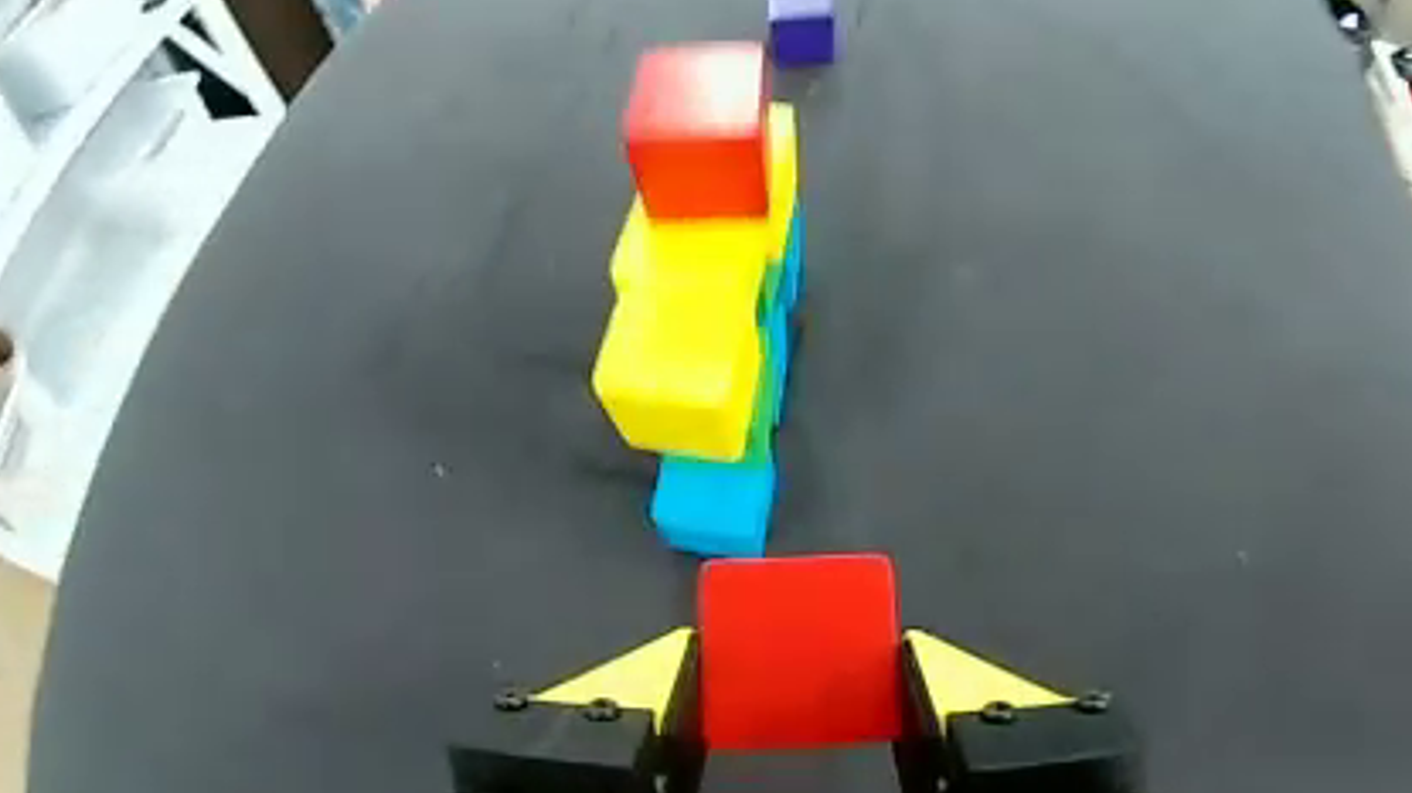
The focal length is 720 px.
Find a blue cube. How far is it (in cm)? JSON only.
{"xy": [709, 505], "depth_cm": 19.9}
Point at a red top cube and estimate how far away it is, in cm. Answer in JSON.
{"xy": [692, 124], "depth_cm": 14.6}
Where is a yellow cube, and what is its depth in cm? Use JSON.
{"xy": [678, 362], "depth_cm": 15.3}
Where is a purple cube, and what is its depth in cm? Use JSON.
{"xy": [801, 5], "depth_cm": 30.9}
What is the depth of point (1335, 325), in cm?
25.7
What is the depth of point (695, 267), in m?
0.164
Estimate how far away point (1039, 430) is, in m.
0.241
